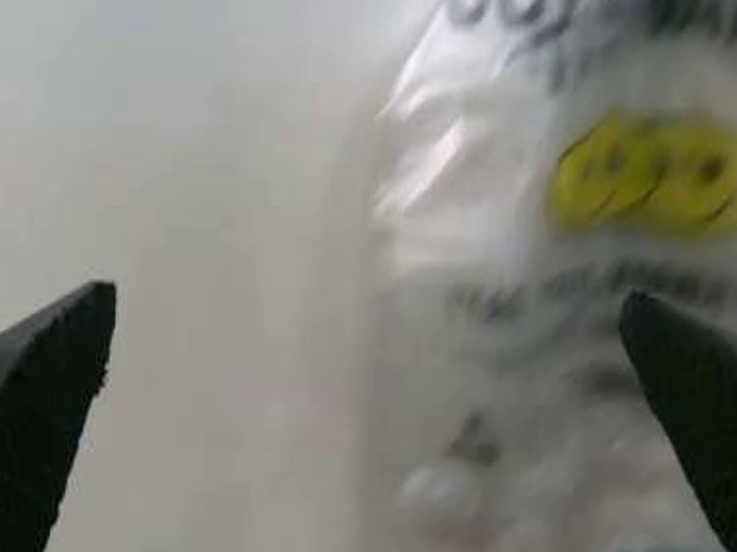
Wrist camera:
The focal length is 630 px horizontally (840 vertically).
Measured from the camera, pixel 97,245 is 40.7 cm away.
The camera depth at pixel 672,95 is 43.3 cm.
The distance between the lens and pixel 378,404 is 41.5 cm.
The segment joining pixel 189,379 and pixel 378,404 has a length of 14.2 cm.
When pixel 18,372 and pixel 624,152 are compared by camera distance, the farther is pixel 624,152.
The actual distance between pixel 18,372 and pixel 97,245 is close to 34.5 cm.
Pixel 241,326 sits 44.6 cm from the camera.
